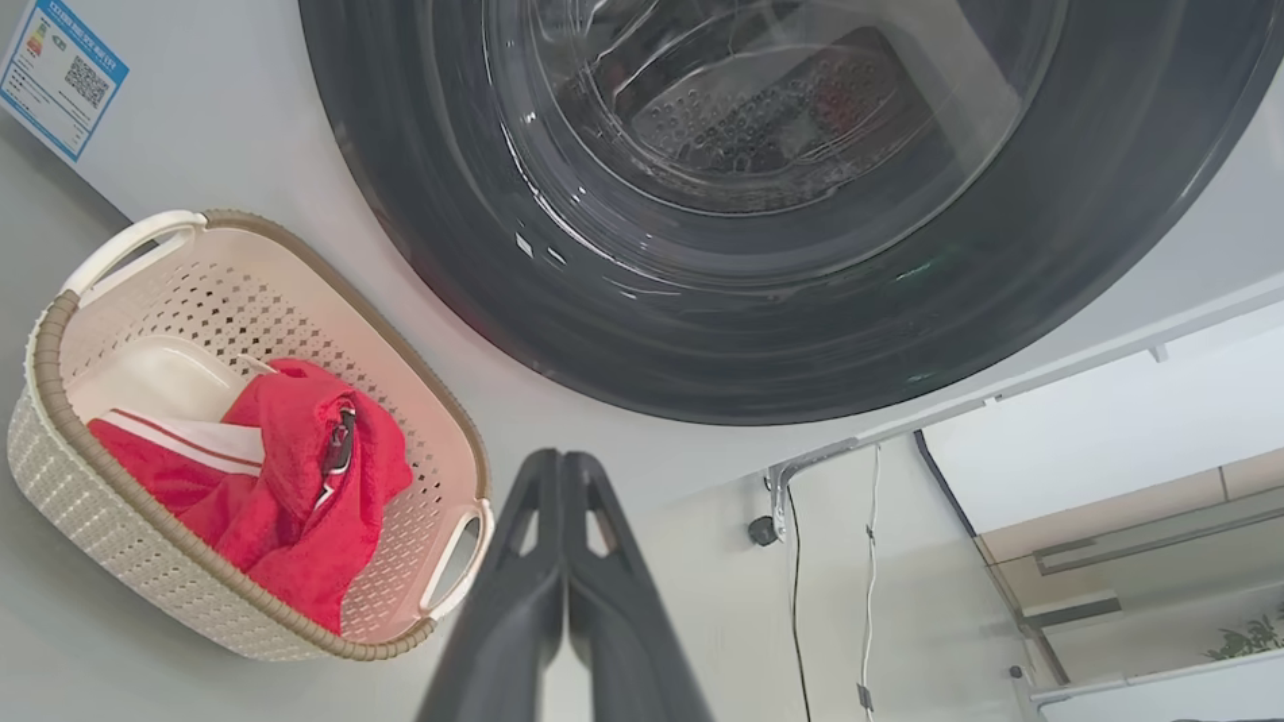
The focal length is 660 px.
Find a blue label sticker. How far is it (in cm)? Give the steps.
Pixel: (61, 78)
Edge pixels: (15, 47), (109, 103)
Size in pixels = sqrt((109 - 15)^2 + (103 - 47)^2) = 109 px
Real size ≈ 7.1 cm
Distance = focal length * real size / size in pixels = 660 * 7.1 / 109 = 43.0 cm
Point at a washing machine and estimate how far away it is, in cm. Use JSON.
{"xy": [770, 159], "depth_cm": 41.3}
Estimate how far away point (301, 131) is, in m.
0.415
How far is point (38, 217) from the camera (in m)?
0.464
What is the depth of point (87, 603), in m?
0.387
